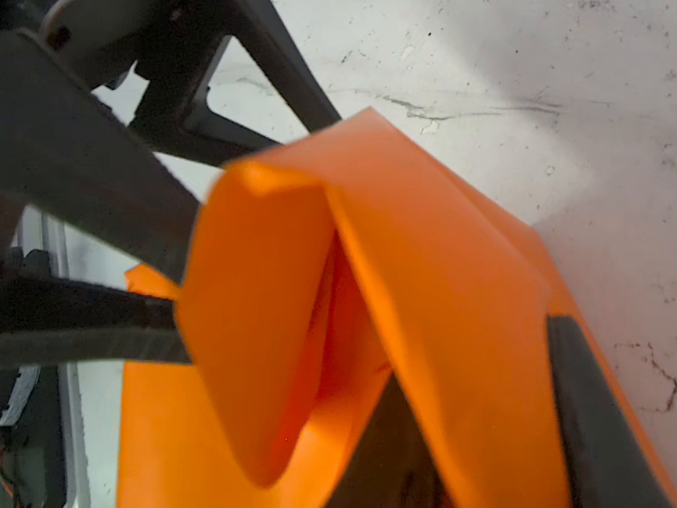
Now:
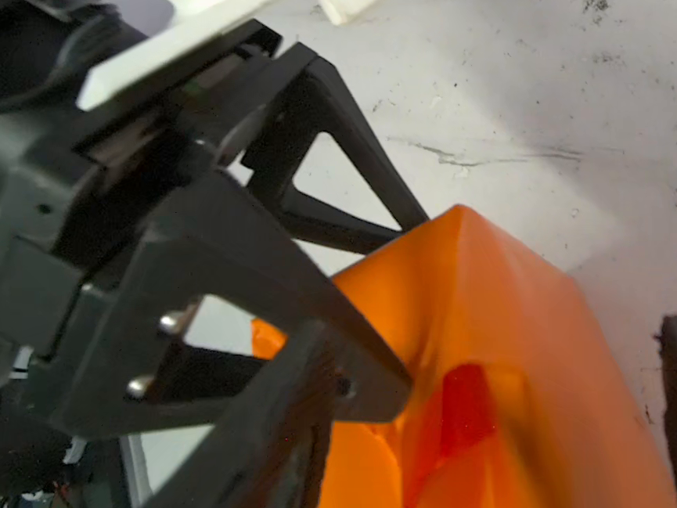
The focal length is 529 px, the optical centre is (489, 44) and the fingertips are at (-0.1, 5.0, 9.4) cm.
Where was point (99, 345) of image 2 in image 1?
out of view
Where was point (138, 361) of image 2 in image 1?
out of view
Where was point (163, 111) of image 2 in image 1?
out of view
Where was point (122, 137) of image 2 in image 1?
out of view
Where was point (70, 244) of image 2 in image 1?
out of view
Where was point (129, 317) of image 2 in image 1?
out of view
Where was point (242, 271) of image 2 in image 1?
[41, 161]
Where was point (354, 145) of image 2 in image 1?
[265, 53]
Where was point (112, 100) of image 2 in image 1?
out of view
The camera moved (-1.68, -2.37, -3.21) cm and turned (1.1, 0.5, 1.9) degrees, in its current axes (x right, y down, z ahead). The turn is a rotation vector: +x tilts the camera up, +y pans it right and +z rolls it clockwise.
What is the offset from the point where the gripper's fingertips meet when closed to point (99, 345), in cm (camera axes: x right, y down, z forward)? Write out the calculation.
Match in image 1: out of view, so can't triangulate
Depth: about 11.5 cm
Right of the camera: about -8.5 cm
Down from the camera: about 6.2 cm
From the fingertips = (right, down, depth) - fingertips = (-8.5, 6.2, 11.5) - (-0.1, 5.0, 9.4) = (-8.4, 1.2, 2.1) cm
If I closed now, would that point be between the fingertips? no
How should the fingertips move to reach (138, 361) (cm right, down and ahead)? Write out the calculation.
Match in image 1: out of view, so can't triangulate
Depth: about 12.0 cm
Right of the camera: about -8.0 cm
Down from the camera: about 6.8 cm
From the fingertips = (right, down, depth) - fingertips = (-8.0, 6.8, 12.0) - (-0.1, 5.0, 9.4) = (-7.9, 1.8, 2.6) cm
If I closed now, would that point be between the fingertips? no
